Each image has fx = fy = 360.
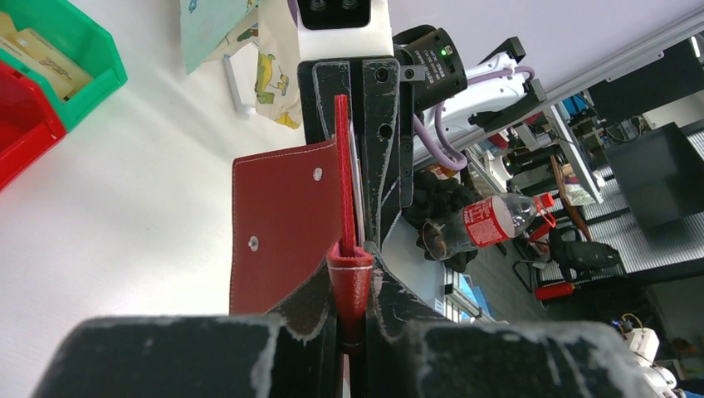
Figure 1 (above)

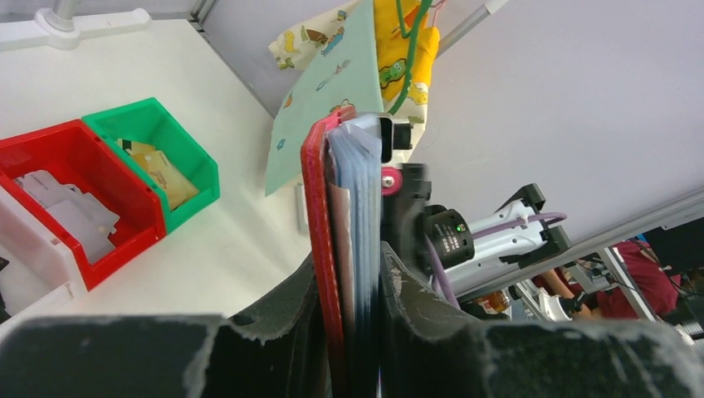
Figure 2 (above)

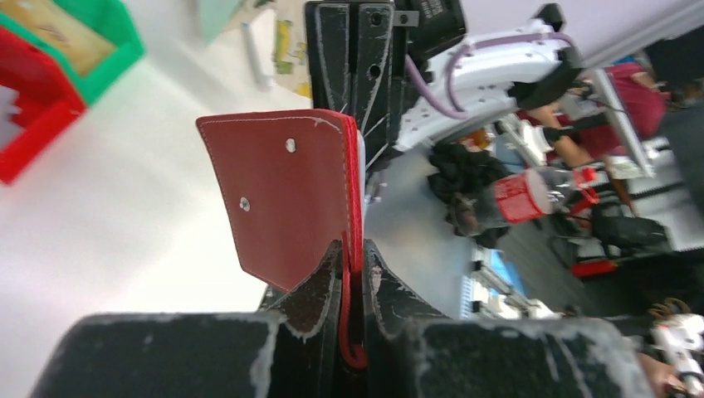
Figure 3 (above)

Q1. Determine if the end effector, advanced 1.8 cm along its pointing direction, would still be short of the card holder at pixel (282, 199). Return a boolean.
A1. True

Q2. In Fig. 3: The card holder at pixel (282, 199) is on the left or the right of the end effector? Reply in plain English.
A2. To center on the card holder at pixel (282, 199), the arm must translate left.

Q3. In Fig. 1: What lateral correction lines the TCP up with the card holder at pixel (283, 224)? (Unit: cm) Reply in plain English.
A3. The left-right offset of the card holder at pixel (283, 224) with respect to the end effector is 4 cm to the left.

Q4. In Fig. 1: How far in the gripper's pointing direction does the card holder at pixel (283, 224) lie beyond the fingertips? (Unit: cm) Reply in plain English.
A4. Ignoring sideways offset, the card holder at pixel (283, 224) is ahead of the fingertips along the gripper's pointing direction by 3 cm.

